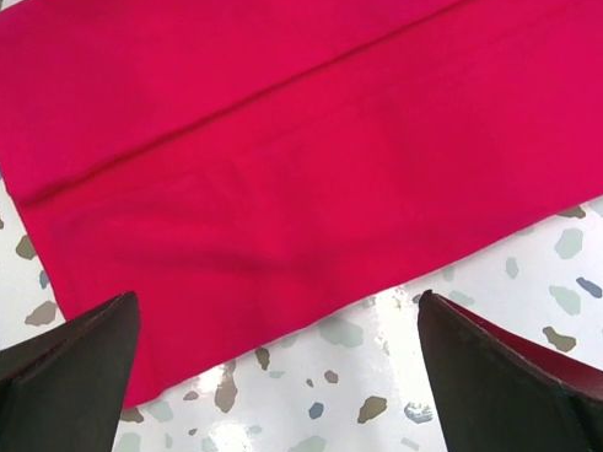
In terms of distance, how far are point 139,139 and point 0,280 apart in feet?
0.38

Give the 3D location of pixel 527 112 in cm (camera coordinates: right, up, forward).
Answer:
(12.5, 6.3, 27.5)

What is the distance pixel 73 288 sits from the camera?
266 millimetres

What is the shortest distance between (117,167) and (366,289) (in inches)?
6.18

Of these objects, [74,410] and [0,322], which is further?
[0,322]

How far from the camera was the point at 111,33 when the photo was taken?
0.919 ft

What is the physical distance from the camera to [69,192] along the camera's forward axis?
0.27m

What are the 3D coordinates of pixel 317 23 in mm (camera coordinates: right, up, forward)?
(9, 115, 281)

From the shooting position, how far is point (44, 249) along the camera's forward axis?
27.0 centimetres

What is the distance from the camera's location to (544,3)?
28.0 cm

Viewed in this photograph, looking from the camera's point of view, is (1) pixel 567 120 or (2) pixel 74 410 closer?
(2) pixel 74 410

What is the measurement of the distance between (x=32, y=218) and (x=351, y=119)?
19.2cm

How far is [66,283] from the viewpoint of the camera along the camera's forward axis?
0.27 meters

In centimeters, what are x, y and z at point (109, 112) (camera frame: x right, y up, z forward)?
(-11.0, 6.5, 27.6)

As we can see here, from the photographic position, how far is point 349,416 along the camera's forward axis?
26.5cm

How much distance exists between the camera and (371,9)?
28.1cm

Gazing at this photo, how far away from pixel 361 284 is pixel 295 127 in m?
0.10

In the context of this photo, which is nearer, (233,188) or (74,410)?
(74,410)

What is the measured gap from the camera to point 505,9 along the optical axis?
11.05 inches

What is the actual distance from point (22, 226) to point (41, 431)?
224mm

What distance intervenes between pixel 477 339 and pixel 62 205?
24.5 cm
